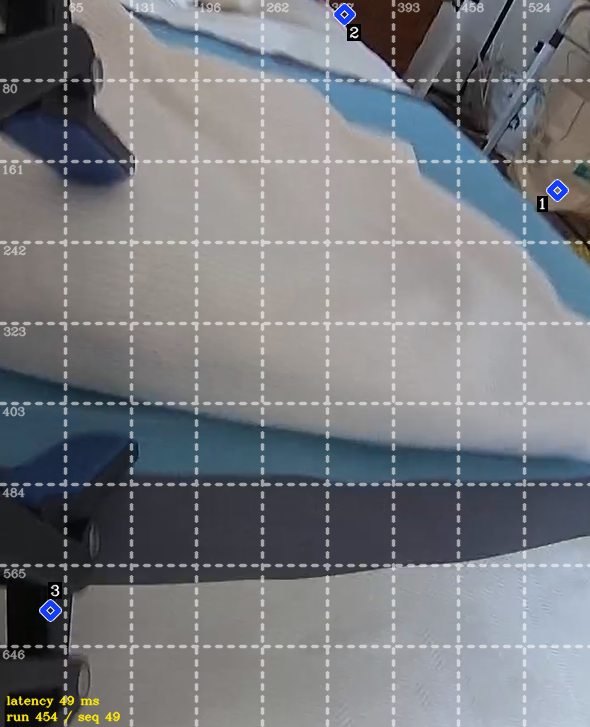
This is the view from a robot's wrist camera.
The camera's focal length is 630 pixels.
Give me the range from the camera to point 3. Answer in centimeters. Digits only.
8.7

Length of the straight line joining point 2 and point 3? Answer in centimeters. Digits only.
140.9

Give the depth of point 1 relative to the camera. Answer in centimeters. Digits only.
144.6

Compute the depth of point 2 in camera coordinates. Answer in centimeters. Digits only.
124.2

